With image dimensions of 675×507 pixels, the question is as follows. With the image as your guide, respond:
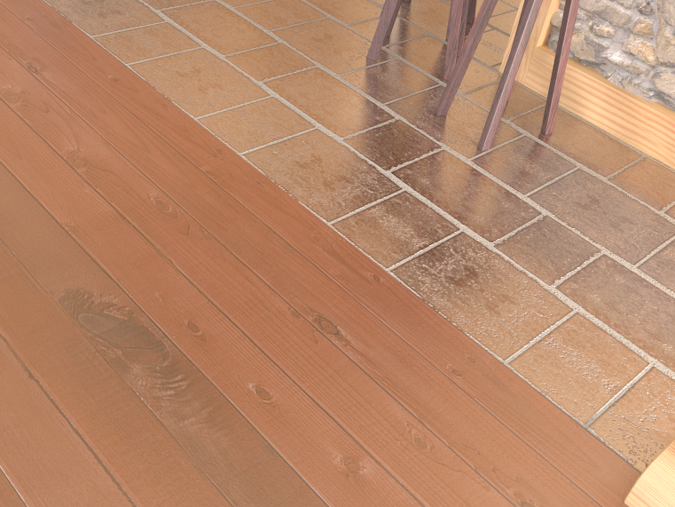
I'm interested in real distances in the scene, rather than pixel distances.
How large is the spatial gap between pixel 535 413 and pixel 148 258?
1302 millimetres

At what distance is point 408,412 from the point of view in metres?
2.23

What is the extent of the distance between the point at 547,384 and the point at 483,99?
1.80 metres

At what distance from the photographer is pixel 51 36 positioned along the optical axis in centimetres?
360

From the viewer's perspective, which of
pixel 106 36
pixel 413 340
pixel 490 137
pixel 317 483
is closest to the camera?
pixel 317 483

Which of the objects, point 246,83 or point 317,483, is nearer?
point 317,483

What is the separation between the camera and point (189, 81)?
3482mm

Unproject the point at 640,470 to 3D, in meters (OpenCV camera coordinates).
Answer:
(0.85, 0.61, 2.20)

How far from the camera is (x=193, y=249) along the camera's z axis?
103 inches

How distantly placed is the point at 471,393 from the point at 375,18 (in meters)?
2.64

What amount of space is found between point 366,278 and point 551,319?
63 cm

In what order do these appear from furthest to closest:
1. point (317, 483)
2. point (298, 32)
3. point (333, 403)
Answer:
point (298, 32) > point (333, 403) > point (317, 483)

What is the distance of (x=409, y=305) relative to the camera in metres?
2.58

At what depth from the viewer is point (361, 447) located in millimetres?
2118

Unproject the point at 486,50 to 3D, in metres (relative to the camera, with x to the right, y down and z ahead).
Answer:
(0.80, -1.10, 4.23)

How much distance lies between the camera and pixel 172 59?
142 inches

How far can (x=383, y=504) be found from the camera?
78.4 inches

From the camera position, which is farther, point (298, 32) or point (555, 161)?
point (298, 32)

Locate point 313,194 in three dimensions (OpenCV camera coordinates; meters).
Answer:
(-0.09, -0.22, 2.97)

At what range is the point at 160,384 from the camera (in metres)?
2.18

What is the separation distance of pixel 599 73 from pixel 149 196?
87.4 inches

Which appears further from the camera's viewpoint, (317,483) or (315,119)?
(315,119)

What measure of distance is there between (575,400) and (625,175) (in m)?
1.44
